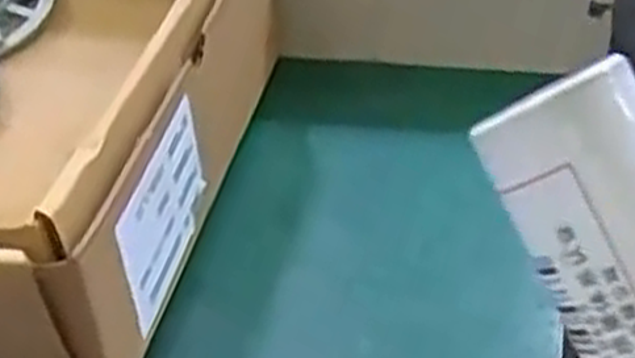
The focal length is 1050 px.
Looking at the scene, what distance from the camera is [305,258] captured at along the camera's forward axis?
462 millimetres

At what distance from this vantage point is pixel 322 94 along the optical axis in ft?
1.81

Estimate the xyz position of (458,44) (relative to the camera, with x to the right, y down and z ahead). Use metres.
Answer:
(0.074, -0.071, 0.552)

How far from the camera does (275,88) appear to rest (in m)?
0.56

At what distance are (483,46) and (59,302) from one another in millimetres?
282

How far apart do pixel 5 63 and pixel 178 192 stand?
152 mm

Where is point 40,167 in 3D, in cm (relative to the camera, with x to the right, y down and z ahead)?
(-11.6, -0.5, 45.6)

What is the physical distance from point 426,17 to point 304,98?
7.7 centimetres

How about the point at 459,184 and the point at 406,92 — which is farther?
the point at 406,92

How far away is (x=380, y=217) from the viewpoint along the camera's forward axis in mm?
479

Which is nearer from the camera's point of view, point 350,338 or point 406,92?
point 350,338

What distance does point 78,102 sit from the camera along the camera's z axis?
485mm

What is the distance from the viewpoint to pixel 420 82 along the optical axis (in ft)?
1.83

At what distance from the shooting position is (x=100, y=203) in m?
0.37

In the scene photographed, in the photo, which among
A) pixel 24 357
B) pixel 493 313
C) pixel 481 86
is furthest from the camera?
pixel 481 86

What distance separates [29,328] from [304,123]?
211 mm

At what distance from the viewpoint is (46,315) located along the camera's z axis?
351 millimetres

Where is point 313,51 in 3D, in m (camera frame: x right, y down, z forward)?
(-0.002, -0.069, 0.578)

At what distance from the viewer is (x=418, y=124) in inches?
20.73

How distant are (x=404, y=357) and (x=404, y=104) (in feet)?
0.56

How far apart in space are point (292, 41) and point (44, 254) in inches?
10.10

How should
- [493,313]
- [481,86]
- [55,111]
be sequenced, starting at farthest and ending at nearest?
[481,86] > [55,111] > [493,313]
